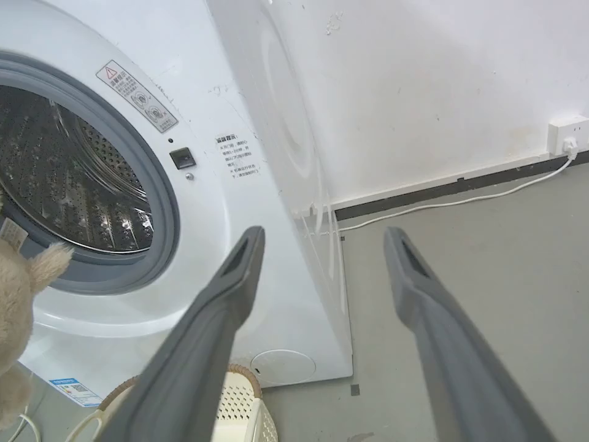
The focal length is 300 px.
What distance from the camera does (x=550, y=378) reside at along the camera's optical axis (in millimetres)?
445

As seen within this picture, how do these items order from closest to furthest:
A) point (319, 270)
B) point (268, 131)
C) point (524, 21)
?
point (268, 131) < point (319, 270) < point (524, 21)

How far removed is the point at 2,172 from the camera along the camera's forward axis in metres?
0.469

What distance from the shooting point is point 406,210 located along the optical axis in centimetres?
91.5

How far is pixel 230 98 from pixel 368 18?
0.584 metres

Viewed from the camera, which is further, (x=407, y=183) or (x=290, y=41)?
(x=407, y=183)

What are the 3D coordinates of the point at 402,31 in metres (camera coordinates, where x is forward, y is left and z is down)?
(0.685, -0.255, -0.452)

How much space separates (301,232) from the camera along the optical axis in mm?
385

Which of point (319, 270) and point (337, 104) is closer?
point (319, 270)

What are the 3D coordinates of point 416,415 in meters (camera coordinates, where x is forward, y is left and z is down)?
(0.478, -0.200, 0.320)

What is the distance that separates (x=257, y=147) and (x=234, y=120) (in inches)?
1.32

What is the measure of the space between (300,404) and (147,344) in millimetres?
292

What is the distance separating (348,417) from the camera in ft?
1.676

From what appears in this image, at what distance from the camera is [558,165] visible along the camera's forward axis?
0.802 metres

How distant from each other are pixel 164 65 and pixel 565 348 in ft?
2.325

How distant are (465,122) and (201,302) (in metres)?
0.903

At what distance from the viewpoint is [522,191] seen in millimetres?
805

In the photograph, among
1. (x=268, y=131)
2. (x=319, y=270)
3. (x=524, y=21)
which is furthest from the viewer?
(x=524, y=21)

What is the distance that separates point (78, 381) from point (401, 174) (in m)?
0.918

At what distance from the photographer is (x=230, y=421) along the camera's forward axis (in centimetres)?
55.8

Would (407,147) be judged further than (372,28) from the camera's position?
Yes

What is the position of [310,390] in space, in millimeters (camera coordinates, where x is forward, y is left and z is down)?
(572, -31, 323)

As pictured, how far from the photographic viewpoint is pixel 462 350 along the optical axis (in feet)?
0.217
